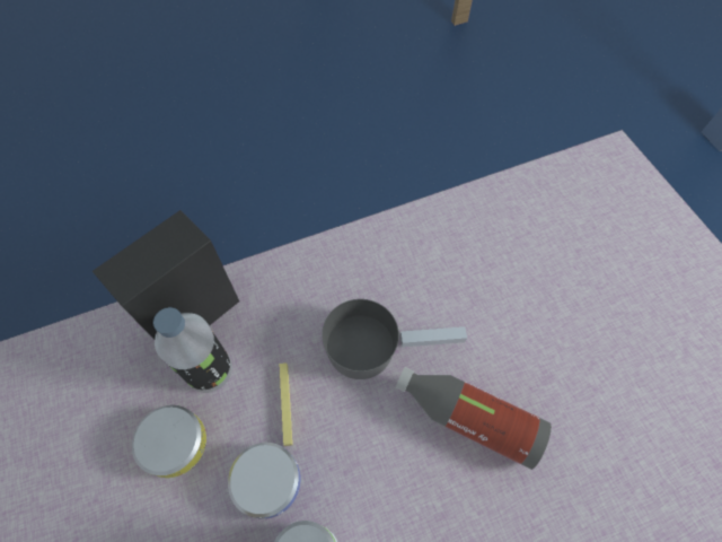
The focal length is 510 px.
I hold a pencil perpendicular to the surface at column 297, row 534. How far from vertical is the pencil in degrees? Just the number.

0

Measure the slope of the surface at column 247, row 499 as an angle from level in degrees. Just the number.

0

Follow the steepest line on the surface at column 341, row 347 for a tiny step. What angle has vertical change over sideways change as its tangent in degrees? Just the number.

0

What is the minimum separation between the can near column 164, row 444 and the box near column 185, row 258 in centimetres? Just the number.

7.7

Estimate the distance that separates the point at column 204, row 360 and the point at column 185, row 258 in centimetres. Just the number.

12.4

